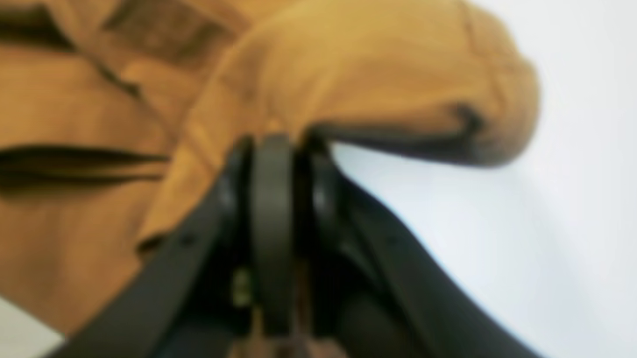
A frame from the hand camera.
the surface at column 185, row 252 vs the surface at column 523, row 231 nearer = surface at column 185, row 252
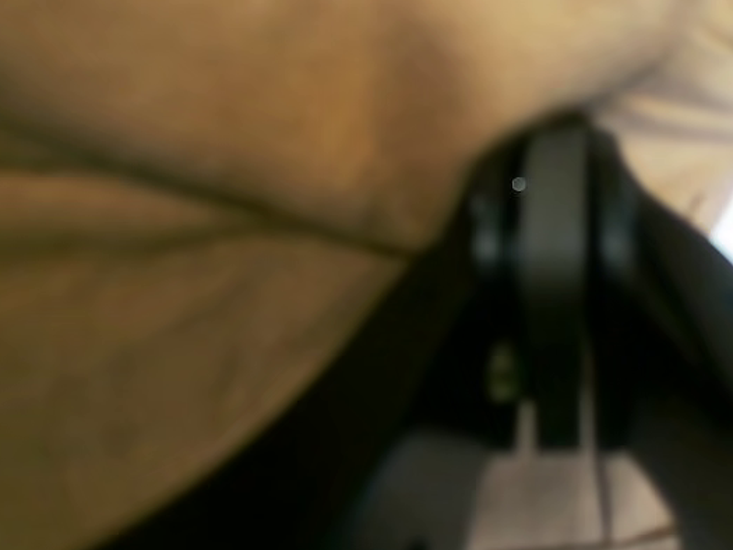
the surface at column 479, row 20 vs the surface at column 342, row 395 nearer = surface at column 342, row 395
